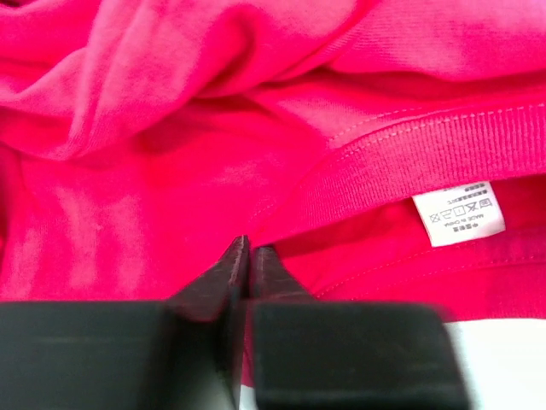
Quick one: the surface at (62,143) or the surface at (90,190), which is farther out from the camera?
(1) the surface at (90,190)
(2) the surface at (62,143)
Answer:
1
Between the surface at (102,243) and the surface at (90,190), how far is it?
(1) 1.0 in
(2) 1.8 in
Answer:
1
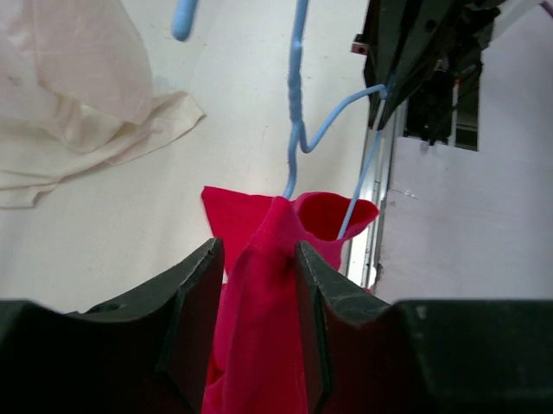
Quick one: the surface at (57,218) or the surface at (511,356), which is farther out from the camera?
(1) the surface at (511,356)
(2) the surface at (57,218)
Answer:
2
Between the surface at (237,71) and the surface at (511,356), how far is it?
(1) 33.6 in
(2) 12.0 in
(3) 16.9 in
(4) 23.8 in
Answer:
4
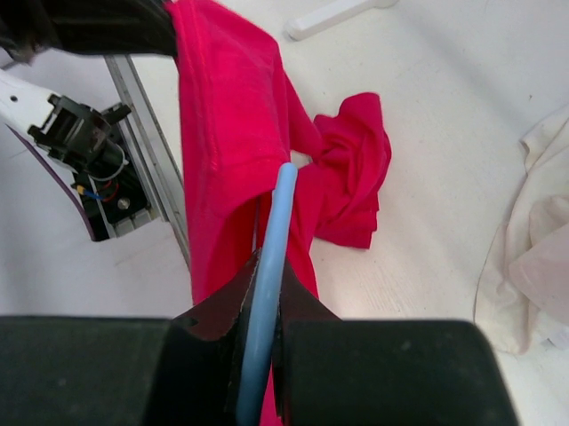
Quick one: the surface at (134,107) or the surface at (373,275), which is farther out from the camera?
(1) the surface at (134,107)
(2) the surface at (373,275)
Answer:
1
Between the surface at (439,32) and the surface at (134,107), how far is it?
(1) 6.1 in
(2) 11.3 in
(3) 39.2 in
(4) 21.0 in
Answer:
4
